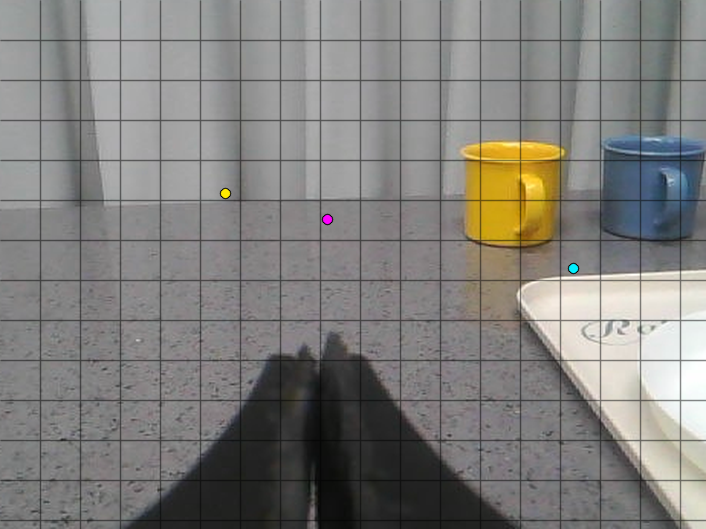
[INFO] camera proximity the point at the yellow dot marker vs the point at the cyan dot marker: point at the cyan dot marker
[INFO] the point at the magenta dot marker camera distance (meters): 0.656
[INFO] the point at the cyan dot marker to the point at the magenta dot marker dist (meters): 0.224
